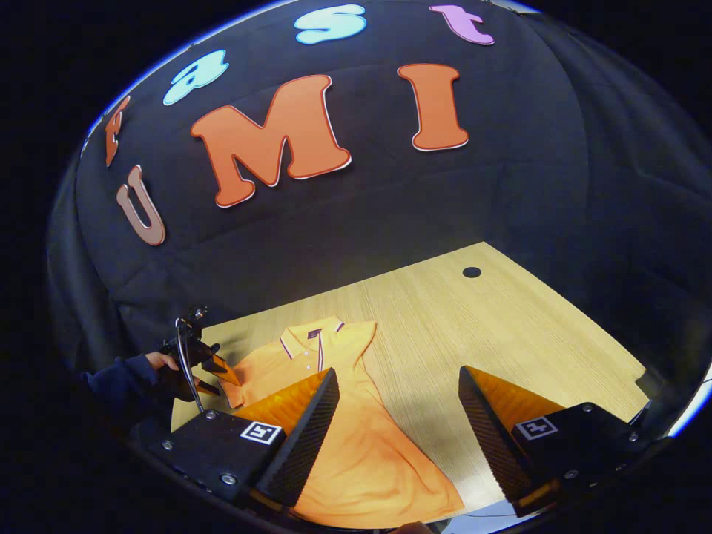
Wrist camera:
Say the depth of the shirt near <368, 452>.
Estimated at 24.4 centimetres.
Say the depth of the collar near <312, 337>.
Estimated at 52.9 centimetres.
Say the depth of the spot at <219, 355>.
Estimated at 55.2 centimetres.
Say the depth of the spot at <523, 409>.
Estimated at 6.8 centimetres.
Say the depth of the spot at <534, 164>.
Estimated at 49.4 centimetres.
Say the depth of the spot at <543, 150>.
Estimated at 46.1 centimetres.
